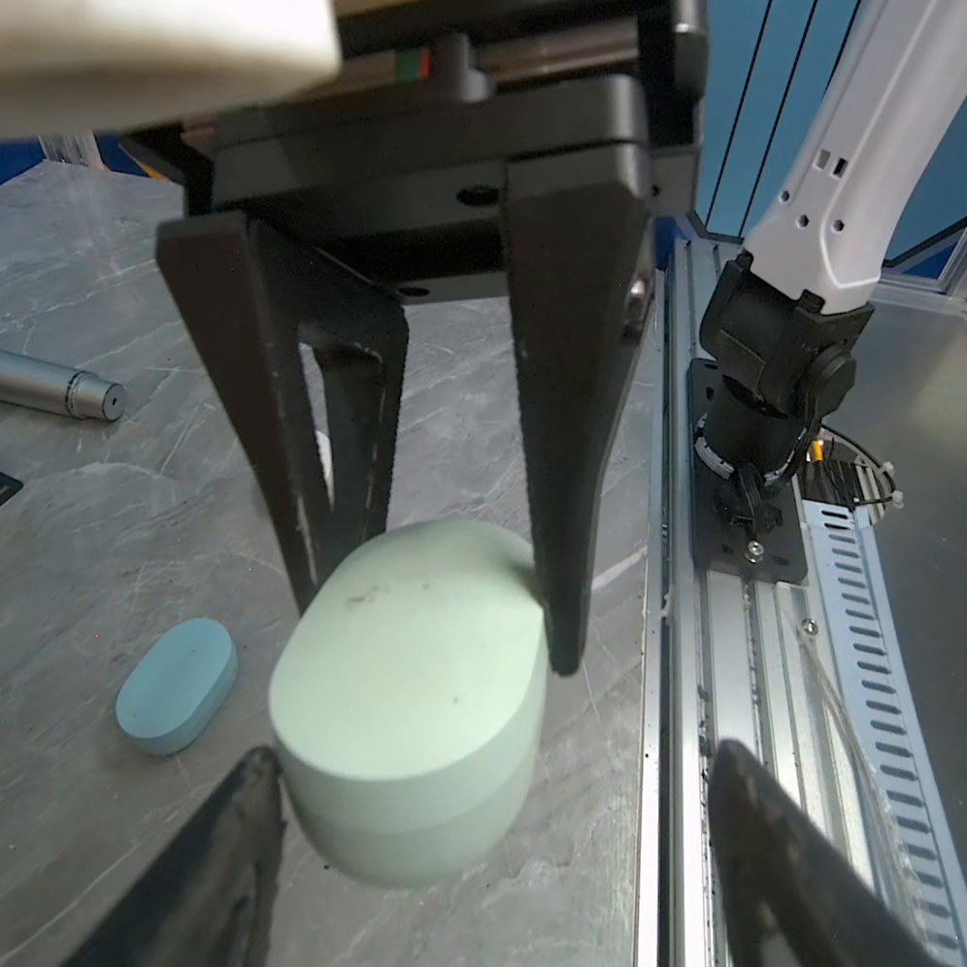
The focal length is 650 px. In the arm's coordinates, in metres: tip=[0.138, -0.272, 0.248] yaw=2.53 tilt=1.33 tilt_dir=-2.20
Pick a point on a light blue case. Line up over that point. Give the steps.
Light blue case: at (181, 680)
Where the gripper would land: (491, 784)
Error right in the image: about -0.136 m
Error up in the image: about 0.123 m
Image right, in the arm's axes = (cos(yaw), sin(yaw)) = (cos(2.53), sin(2.53)) = (-0.819, 0.574)
Image up, in the arm's axes = (-sin(yaw), cos(yaw)) = (-0.574, -0.819)
Move = error right * image right + error up * image up = -0.136 * (-0.819, 0.574) + 0.123 * (-0.574, -0.819) = (0.041, -0.179) m
Goal = tip + move = (0.138, -0.272) + (0.041, -0.179) = (0.179, -0.451) m
Distance to move = sqrt(0.041^2 + (-0.179)^2) = 0.184 m
Lined up to begin with (within 0.02 m)? 0.184 >= 0.02, so no
